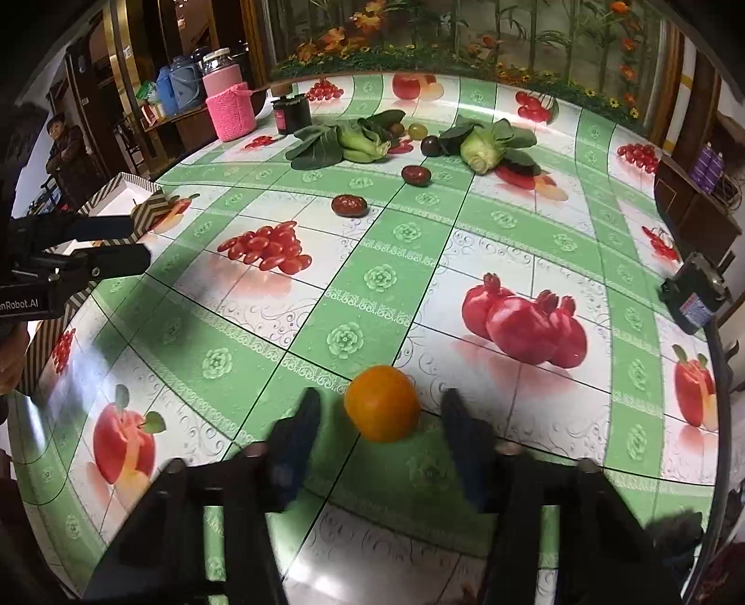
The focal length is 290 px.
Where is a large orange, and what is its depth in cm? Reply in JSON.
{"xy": [381, 404], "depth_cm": 10.9}
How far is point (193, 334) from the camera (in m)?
0.165
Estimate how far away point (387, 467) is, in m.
0.120
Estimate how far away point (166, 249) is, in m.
0.223
